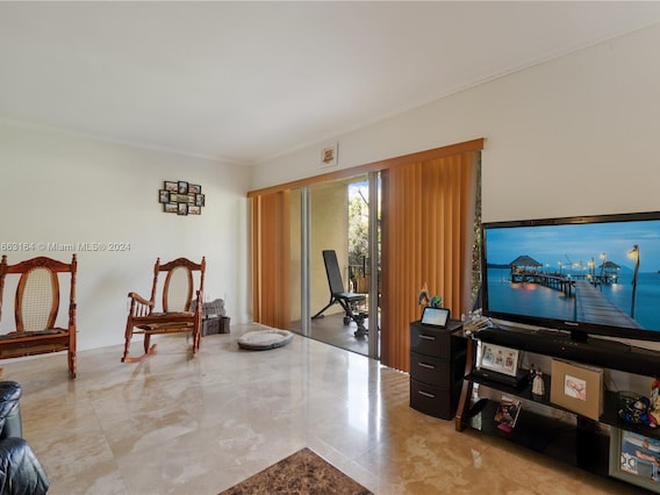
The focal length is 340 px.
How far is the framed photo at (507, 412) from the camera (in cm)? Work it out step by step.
Opposite edges: (512, 398), (502, 431)
Actual span ≈ 21.6 cm
Span in the image = √((512 - 502)² + (431 - 398)²) = 34 px
Distance = focal length · actual span / span in the image = 340 · 21.6 / 34 = 216.0 cm
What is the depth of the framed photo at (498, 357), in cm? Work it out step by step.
Opposite edges: (478, 356), (518, 366)
Actual span ≈ 25.8 cm
Span in the image = √((518 - 478)² + (366 - 356)²) = 41 px
Distance = focal length · actual span / span in the image = 340 · 25.8 / 41 = 214.0 cm
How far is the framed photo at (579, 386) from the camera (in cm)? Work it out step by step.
Opposite edges: (552, 359), (598, 420)
Actual span ≈ 40.0 cm
Span in the image = √((598 - 552)² + (420 - 359)²) = 76 px
Distance = focal length · actual span / span in the image = 340 · 40.0 / 76 = 178.9 cm
